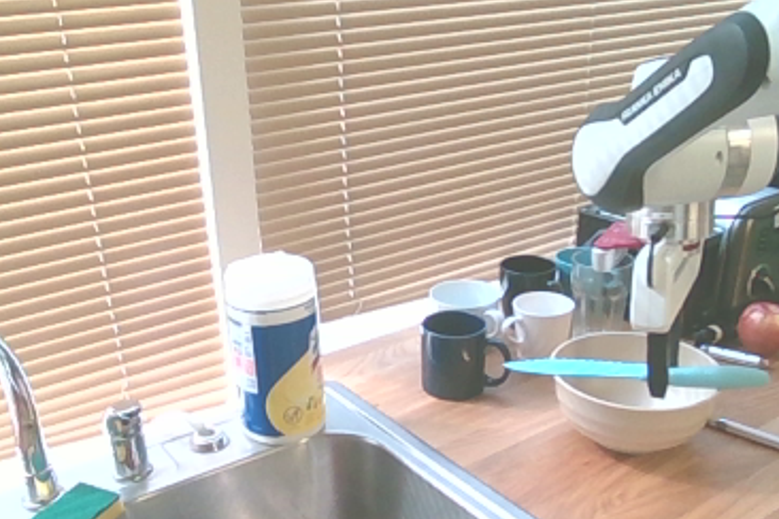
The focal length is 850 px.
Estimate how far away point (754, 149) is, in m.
0.72
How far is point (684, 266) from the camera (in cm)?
87.5
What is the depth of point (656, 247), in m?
0.81
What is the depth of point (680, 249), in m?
0.84
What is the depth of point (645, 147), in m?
0.67
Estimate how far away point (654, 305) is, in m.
0.81
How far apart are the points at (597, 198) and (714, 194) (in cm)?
10.2
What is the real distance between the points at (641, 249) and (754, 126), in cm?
15.5
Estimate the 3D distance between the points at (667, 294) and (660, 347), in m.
0.09
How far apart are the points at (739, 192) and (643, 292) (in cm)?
12.4
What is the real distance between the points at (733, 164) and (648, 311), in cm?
16.0
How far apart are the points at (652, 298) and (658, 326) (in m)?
0.03
